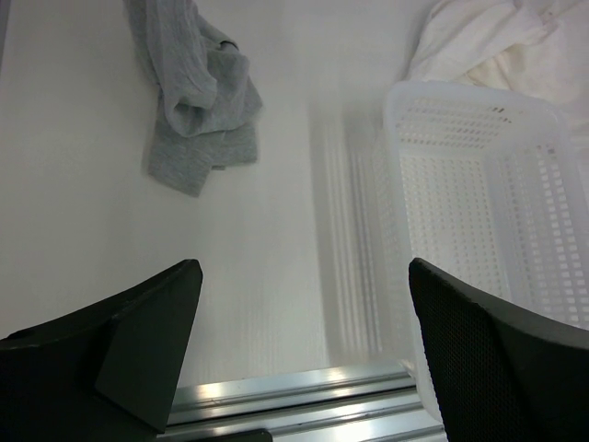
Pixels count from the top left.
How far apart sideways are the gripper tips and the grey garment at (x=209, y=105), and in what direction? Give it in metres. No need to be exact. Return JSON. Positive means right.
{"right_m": -0.09}
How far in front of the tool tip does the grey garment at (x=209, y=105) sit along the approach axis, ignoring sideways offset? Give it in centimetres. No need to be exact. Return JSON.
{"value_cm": 21}
